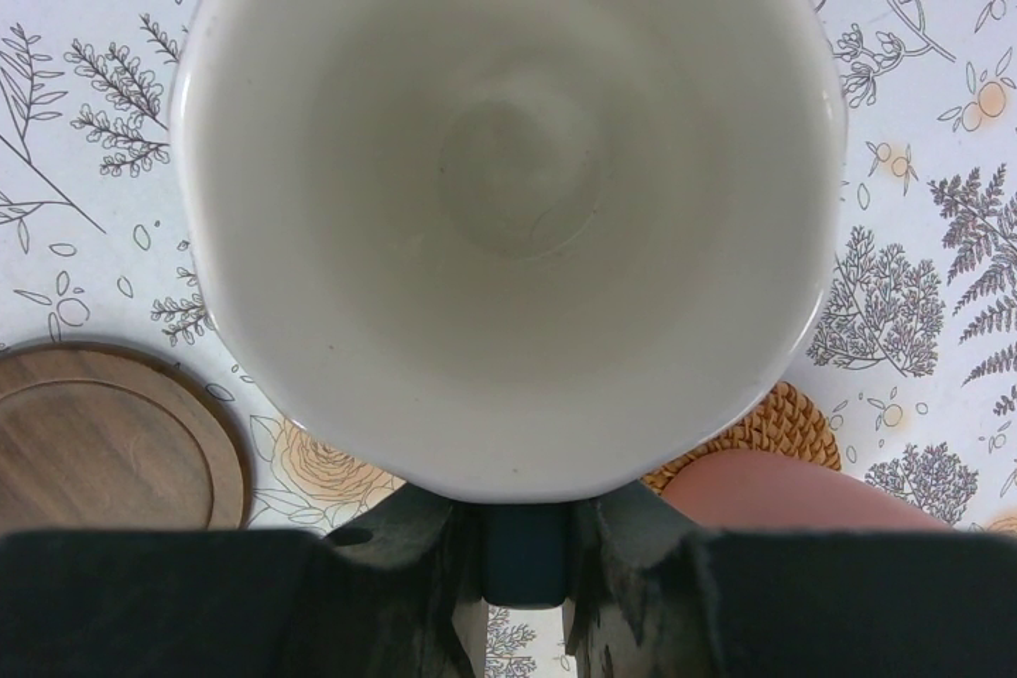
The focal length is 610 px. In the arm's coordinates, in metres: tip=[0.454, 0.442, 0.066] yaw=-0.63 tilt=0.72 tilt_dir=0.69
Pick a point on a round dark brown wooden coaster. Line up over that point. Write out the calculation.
Round dark brown wooden coaster: at (76, 441)
Going straight down, the gripper lands at: (492, 372)
Offset right in the picture ≈ -0.122 m
Offset up in the picture ≈ -0.014 m
Picture right, in the arm's axes = (cos(yaw), sin(yaw)) = (cos(-0.63), sin(-0.63)) = (0.808, -0.589)
Picture up, in the arm's axes = (-sin(yaw), cos(yaw)) = (0.589, 0.808)
Move = offset right × picture right + offset up × picture up = -0.122 × (0.808, -0.589) + (-0.014) × (0.589, 0.808) = (-0.107, 0.061) m
New position = tip + move = (0.454, 0.442) + (-0.107, 0.061) = (0.347, 0.503) m
Length of the move = √((-0.107)² + 0.061²) = 0.123 m
Lined up before moving (within 0.02 m)? 0.123 ≥ 0.02, so no
